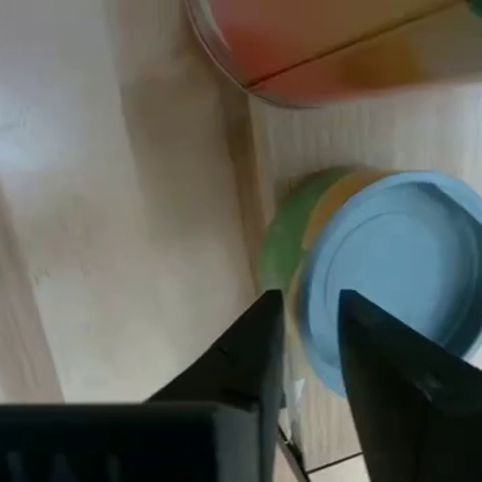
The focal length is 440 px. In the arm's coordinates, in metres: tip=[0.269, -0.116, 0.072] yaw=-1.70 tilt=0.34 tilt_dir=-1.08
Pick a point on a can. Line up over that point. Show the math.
Can: pixel (270, 51)
Going straight down, the gripper lands at: (316, 309)
Error right in the image ≈ -0.014 m
Error up in the image ≈ 0.060 m
Image right, in the arm's axes = (cos(yaw), sin(yaw)) = (cos(-1.70), sin(-1.70)) = (-0.129, -0.992)
Image up, in the arm's axes = (-sin(yaw), cos(yaw)) = (0.992, -0.129)
Move = error right * image right + error up * image up = -0.014 * (-0.129, -0.992) + 0.060 * (0.992, -0.129) = (0.061, 0.006) m
Goal = tip + move = (0.269, -0.116) + (0.061, 0.006) = (0.330, -0.110) m
Length of the move = sqrt(0.061^2 + 0.006^2) = 0.061 m
Lined up already (within 0.02 m)? 0.061 >= 0.02, so no
